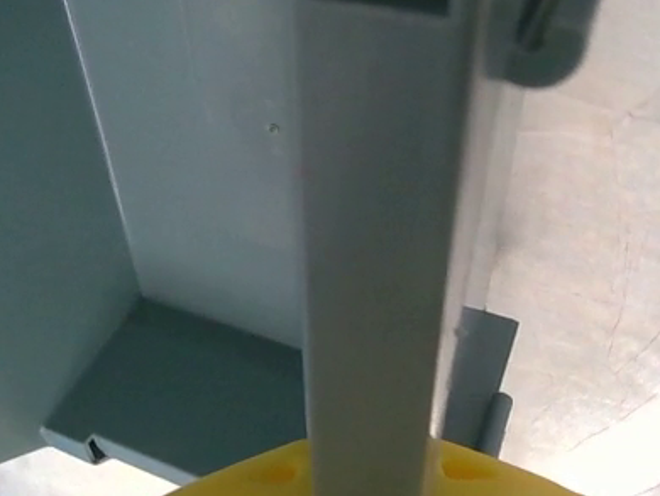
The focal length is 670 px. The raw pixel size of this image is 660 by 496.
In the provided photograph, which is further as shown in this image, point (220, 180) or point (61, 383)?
point (61, 383)

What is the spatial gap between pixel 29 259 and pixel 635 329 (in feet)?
0.615

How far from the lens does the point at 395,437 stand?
0.063m

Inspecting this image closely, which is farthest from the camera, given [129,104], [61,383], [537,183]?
[61,383]

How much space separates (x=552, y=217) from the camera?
0.192m

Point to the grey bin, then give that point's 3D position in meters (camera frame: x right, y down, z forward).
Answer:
(80, 153), at (-0.081, -0.031, 0.218)

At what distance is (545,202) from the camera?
0.190 metres

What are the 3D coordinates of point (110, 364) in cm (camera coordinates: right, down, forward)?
(-7.8, 4.2, 24.3)

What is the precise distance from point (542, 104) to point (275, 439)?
134 mm

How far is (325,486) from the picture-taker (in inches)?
2.66

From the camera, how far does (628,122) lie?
6.80 inches

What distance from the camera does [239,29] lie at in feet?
0.602

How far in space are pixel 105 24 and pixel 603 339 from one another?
179mm

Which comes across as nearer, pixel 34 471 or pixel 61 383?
pixel 61 383

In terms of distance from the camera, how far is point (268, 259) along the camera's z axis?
223 mm

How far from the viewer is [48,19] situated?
7.79 inches

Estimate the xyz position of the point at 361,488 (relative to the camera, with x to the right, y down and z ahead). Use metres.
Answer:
(0.003, 0.024, 0.067)

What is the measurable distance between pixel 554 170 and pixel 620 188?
1.9 cm
